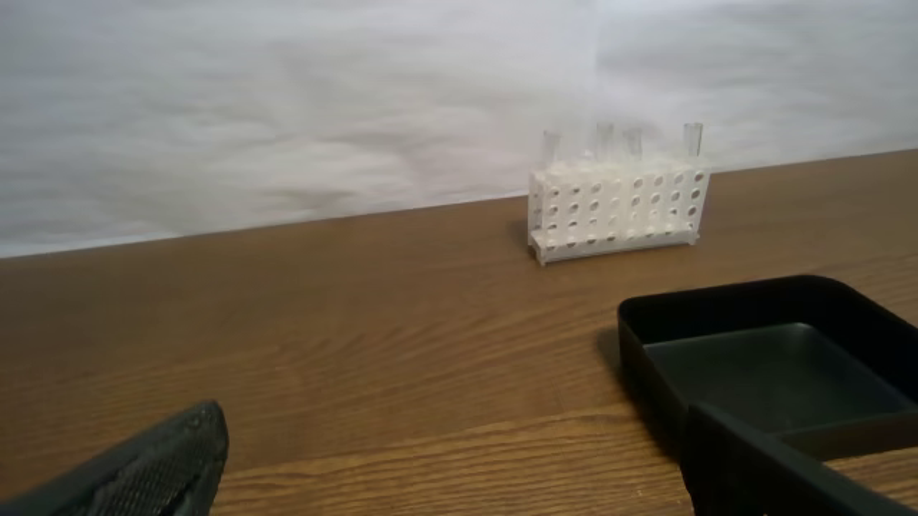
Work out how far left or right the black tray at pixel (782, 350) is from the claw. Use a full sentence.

The sideways correction needed to align the end effector with the black tray is 24.4 centimetres right.

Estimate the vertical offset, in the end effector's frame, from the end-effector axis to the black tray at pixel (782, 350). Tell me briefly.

Go 14.9 centimetres down.

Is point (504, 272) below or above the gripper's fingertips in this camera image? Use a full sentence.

Point (504, 272) appears above the gripper's fingertips in the camera image.

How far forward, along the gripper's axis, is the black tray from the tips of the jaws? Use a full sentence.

Counting only the direction the gripper points, the black tray is ahead of the jaw tips by 23.4 centimetres.

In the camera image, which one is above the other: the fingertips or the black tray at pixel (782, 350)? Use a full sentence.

In the camera image, the black tray at pixel (782, 350) is above the fingertips.

